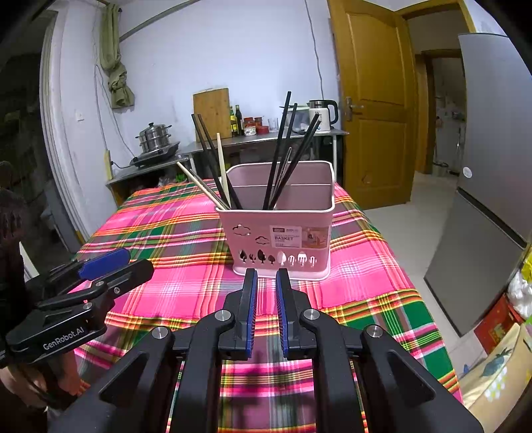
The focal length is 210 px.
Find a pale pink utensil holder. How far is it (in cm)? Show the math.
Position in the image: (291, 236)
Endpoints: (219, 215), (331, 221)
Apparent size = √((331 − 219)² + (221 − 215)²) = 112 px
Real size ≈ 13.6 cm
Distance from the camera = focal length × real size / apparent size = 210 × 13.6 / 112 = 25.5 cm
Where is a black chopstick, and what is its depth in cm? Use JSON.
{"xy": [270, 178], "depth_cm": 24.1}
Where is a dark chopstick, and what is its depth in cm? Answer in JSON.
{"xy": [274, 200], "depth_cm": 23.0}
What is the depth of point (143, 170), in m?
1.23
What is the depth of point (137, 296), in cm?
27.5
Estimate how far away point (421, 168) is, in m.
2.32
